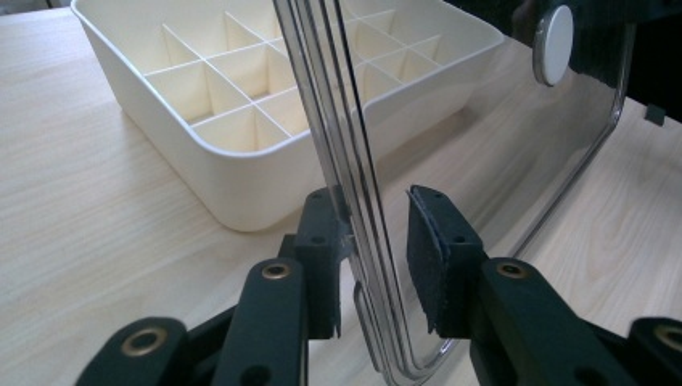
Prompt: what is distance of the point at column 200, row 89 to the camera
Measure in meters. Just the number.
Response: 0.268

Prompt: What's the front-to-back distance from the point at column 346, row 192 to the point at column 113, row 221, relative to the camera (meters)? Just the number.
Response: 0.135

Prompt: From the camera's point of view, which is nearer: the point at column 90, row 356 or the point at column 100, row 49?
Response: point at column 90, row 356

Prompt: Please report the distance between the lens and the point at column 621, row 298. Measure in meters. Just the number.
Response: 0.243

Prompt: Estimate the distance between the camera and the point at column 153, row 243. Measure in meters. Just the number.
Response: 0.210

